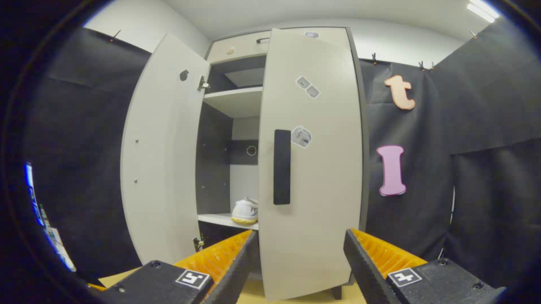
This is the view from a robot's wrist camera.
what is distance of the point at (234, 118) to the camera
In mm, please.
~846 mm
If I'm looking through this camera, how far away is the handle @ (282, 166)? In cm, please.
~34.3 cm
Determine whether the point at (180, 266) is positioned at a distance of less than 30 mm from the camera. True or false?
False
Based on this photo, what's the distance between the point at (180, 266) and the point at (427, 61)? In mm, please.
~1691 mm
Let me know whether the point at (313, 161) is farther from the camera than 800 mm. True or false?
False
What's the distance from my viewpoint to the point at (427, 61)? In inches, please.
~32.5 in
